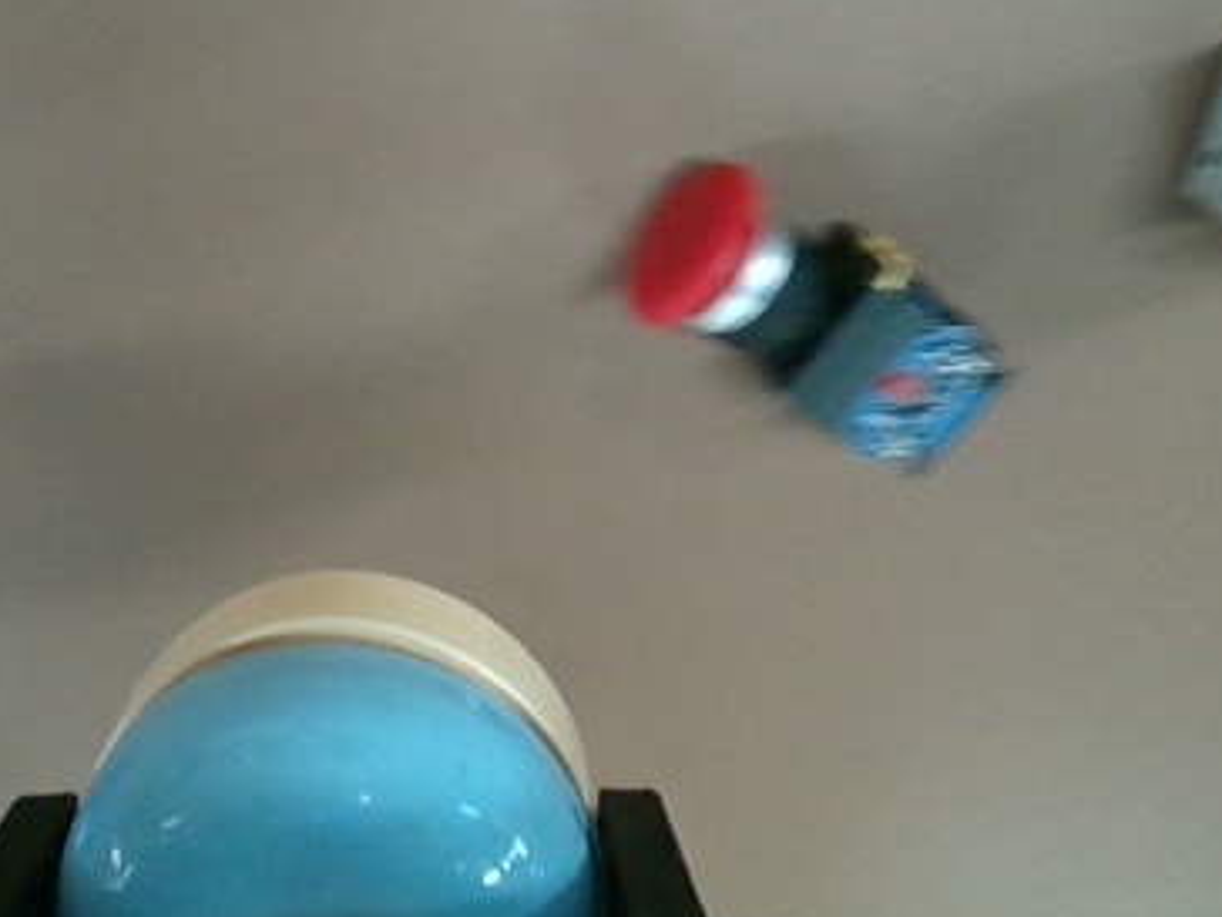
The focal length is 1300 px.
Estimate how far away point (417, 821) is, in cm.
12.3
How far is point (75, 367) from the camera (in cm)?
30.3
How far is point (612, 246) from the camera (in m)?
0.293
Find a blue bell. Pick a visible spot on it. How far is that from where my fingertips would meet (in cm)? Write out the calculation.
Where the fingertips would meet: pixel (335, 844), depth ≈ 16.4 cm
Blue bell: pixel (330, 888), depth ≈ 12.1 cm
Ahead = object depth − fingertip depth = 12.1 − 16.4 = -4.3 cm
Right of the fingertips ≈ 0.2 cm
Down from the fingertips ≈ -1.2 cm
Distance = √(ahead² + right² + down²) = √((-4.3)² + 0.2² + (-1.2)²) = 4.5 cm
